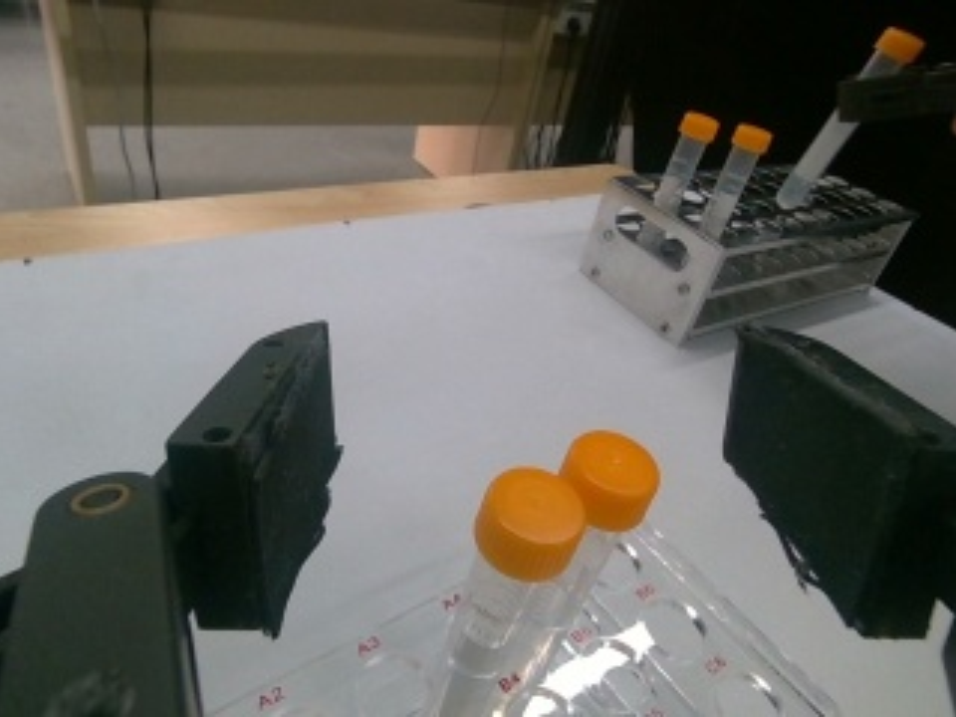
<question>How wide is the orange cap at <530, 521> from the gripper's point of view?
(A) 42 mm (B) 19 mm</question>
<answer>(B) 19 mm</answer>
